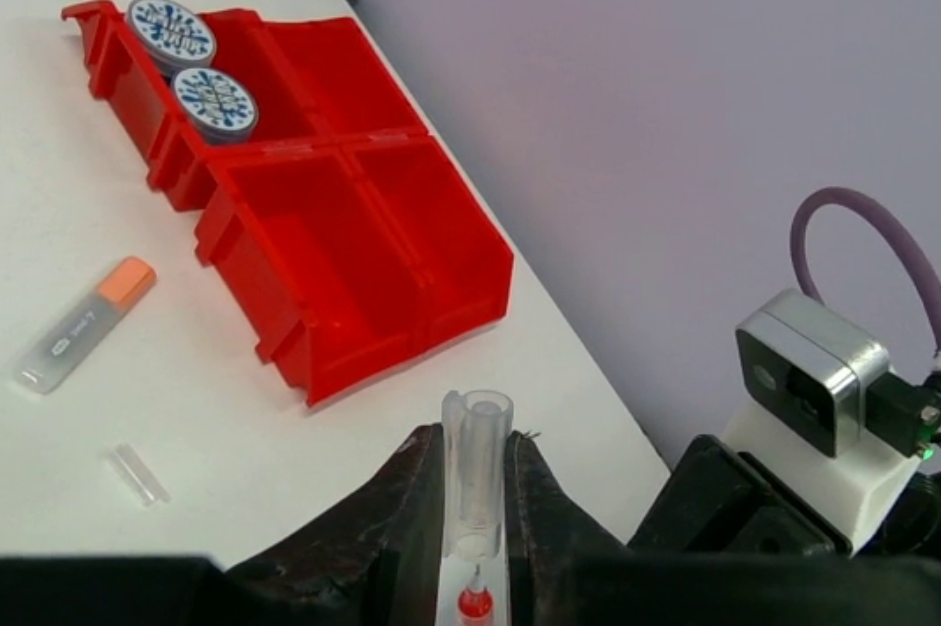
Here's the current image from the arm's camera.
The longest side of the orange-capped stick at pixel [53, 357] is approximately 11.2 centimetres.
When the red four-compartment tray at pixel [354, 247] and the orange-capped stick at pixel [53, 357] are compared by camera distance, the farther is the red four-compartment tray.
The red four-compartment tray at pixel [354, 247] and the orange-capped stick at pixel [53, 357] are 23.9 centimetres apart.
